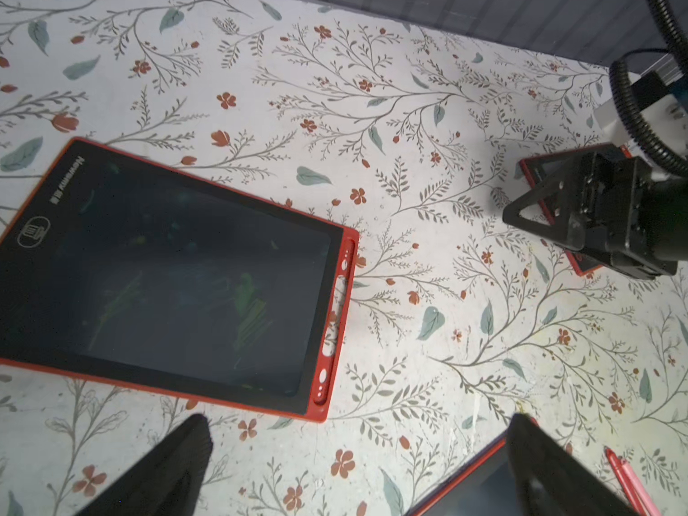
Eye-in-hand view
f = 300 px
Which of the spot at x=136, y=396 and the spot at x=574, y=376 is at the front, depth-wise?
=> The spot at x=136, y=396
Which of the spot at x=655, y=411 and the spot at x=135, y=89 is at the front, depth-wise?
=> The spot at x=135, y=89
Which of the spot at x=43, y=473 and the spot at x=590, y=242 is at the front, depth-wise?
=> The spot at x=43, y=473
